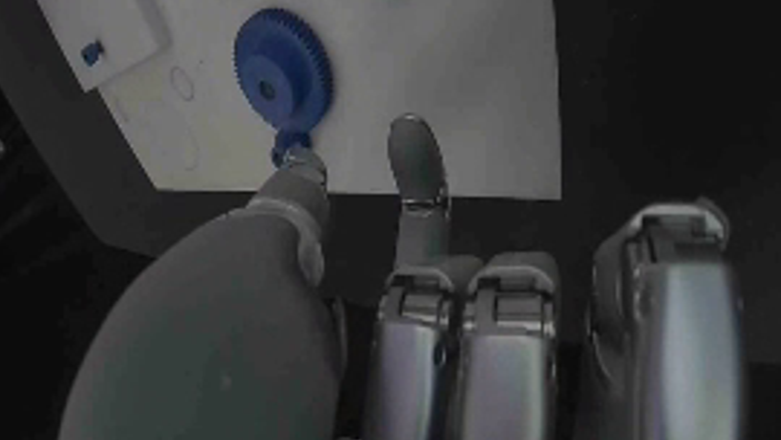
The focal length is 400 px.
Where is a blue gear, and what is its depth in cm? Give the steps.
Position in the image: (282, 65)
Opposite edges: (240, 28), (326, 114)
Size in pixels = sqrt((326 - 240)**2 + (114 - 28)**2) = 122 px
True size ~ 6.2 cm
Depth = focal length * true size / size in pixels = 400 * 6.2 / 122 = 20.3 cm
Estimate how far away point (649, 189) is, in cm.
16.2
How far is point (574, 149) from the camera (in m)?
0.173
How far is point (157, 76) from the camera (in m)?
0.286
